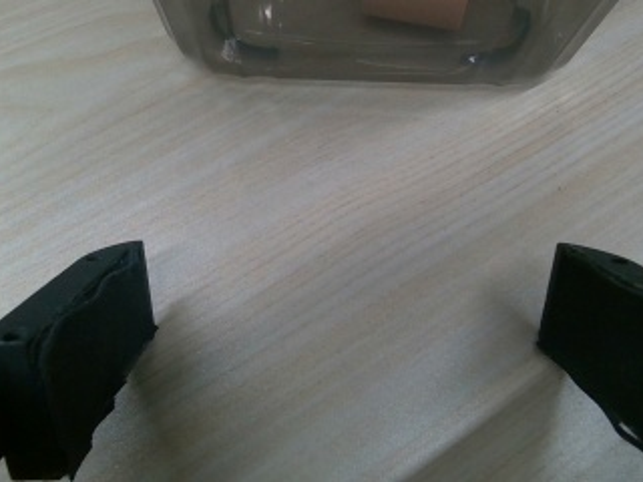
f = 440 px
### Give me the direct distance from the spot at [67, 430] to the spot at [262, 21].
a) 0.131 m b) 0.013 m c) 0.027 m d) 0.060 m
a

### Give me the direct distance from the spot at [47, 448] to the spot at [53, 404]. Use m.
0.007 m

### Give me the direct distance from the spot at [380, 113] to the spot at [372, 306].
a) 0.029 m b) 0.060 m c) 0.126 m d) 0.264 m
b

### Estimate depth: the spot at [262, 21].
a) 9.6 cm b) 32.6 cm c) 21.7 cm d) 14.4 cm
d

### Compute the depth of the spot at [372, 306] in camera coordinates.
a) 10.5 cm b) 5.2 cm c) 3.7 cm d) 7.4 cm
a

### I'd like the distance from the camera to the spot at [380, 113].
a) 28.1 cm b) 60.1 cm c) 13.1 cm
c

